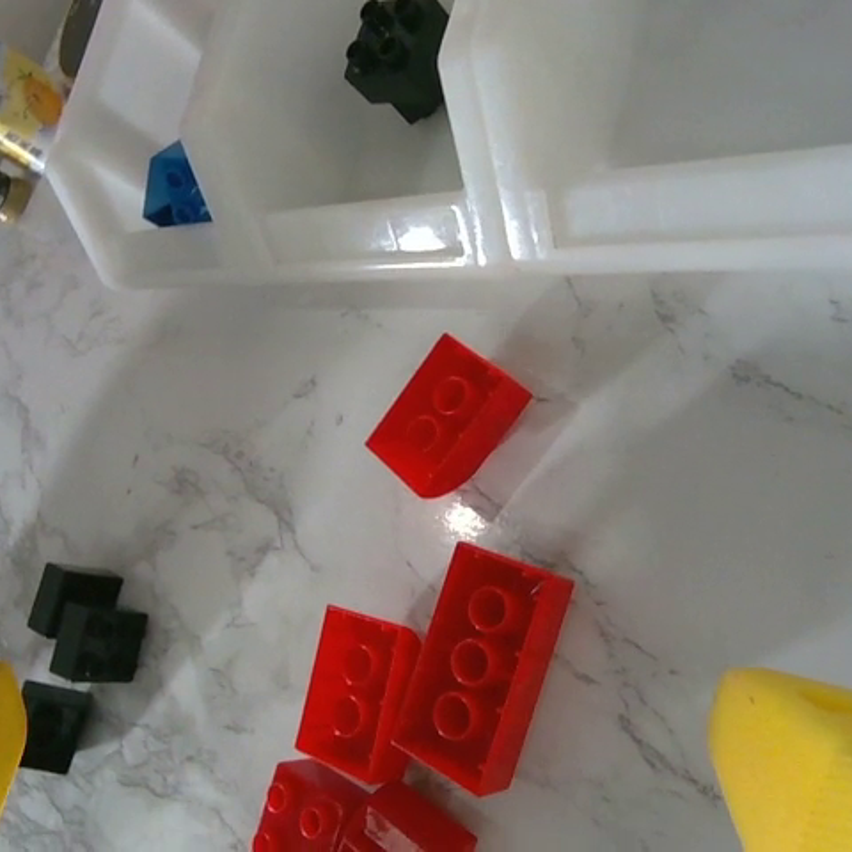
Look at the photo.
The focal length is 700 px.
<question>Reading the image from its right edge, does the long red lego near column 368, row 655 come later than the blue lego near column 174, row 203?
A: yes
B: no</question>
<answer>B</answer>
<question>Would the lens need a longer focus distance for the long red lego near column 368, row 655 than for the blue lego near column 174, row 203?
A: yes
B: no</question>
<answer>B</answer>
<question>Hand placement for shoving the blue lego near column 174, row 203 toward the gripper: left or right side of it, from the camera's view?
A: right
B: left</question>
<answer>B</answer>
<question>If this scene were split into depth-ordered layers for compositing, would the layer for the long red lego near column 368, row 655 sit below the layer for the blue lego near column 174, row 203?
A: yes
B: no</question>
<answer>B</answer>
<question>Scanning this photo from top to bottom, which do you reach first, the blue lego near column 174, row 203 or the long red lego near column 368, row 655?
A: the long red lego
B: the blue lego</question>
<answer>B</answer>
